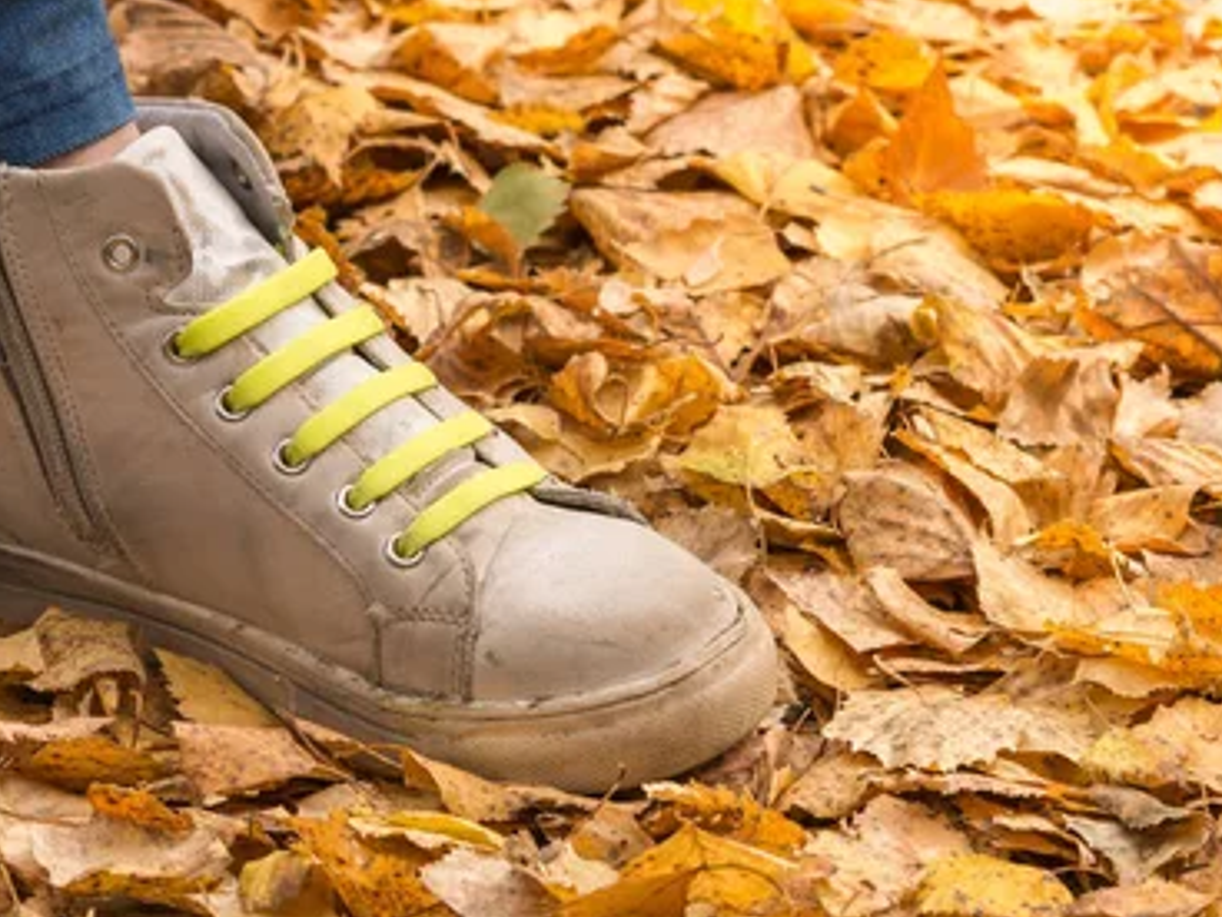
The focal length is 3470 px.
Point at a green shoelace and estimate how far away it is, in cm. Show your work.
Pixel: (350, 403)
Edge pixels: (227, 300), (483, 509)
Span in the image = sqrt((483 - 227)**2 + (509 - 300)**2) = 330 px
True span ~ 8.8 cm
Depth = focal length * true span / span in the image = 3470 * 8.8 / 330 = 92.5 cm
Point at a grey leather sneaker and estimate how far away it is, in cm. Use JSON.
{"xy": [263, 476], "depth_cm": 91.7}
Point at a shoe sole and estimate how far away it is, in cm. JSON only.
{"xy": [337, 696], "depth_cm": 91.3}
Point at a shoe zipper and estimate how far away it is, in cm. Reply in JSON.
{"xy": [18, 357], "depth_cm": 92.6}
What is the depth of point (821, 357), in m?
1.080
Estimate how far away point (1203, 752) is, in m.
0.903
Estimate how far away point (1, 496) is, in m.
0.944
